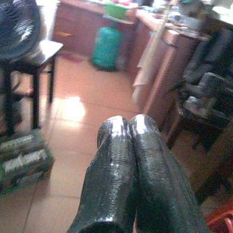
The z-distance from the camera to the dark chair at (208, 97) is 0.901 m.
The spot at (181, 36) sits 1.130 m from the camera.
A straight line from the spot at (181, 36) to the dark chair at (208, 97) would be 0.444 m long.
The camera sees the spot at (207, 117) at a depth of 0.920 m.
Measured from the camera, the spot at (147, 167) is 0.062 m away.
